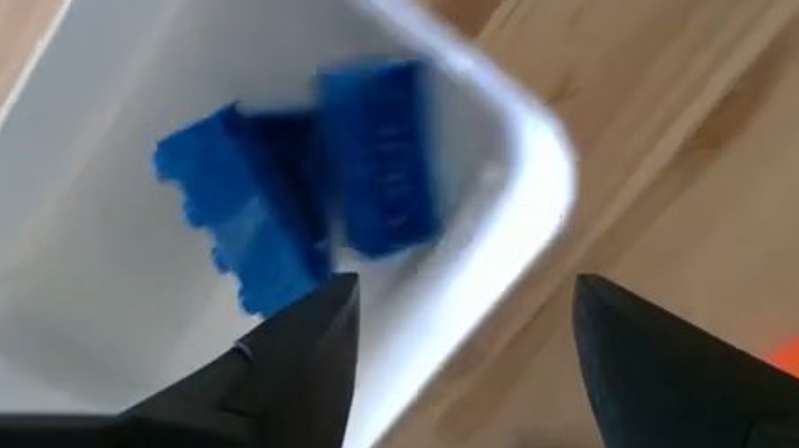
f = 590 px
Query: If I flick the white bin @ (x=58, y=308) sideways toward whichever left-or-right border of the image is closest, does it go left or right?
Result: left
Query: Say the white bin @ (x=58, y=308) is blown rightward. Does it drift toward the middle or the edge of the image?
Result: the middle
